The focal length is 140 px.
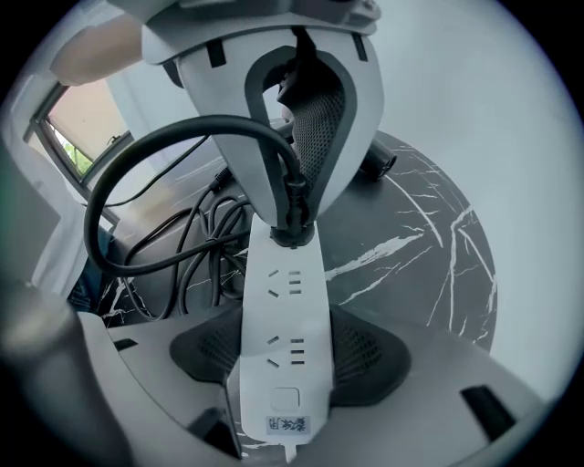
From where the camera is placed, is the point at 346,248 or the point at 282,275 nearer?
the point at 282,275

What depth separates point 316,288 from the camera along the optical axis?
8.9cm

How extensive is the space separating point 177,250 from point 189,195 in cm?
11.5

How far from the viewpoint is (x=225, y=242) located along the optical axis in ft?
0.414

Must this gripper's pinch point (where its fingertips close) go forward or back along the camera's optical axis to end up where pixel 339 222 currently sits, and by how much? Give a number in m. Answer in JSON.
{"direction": "forward", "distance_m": 0.038}

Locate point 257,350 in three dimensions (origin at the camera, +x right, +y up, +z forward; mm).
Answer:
(-22, -75, 72)

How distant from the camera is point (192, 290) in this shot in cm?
11.4

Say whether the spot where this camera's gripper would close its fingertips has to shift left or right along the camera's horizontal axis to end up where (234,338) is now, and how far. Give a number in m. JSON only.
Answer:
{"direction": "left", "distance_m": 0.027}

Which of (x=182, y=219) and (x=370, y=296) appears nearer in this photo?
(x=370, y=296)

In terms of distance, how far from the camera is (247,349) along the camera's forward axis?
0.073 metres

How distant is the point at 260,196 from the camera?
0.225 feet

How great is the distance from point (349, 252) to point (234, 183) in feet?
0.620

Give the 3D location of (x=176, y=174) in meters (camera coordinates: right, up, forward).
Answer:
(-0.263, 0.138, 0.248)

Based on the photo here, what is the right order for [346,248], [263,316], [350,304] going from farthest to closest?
[346,248] → [350,304] → [263,316]

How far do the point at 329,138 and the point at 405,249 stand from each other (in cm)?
13.5

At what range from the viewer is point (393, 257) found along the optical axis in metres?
0.118

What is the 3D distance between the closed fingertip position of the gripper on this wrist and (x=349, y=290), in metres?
0.056

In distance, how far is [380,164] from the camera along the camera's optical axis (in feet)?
0.496

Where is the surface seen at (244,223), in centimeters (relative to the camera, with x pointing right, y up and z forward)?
(-5.4, 1.3, 15.2)

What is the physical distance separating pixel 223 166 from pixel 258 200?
226mm

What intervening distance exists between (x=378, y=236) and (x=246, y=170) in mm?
138

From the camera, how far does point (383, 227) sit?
137 millimetres

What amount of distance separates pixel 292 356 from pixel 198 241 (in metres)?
0.150

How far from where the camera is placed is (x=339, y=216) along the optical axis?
14.9cm

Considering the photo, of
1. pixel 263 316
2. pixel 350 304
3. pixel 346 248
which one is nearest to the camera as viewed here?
pixel 263 316

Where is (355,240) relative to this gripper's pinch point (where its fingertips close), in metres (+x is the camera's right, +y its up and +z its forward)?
(0.072, 0.047, 0.025)
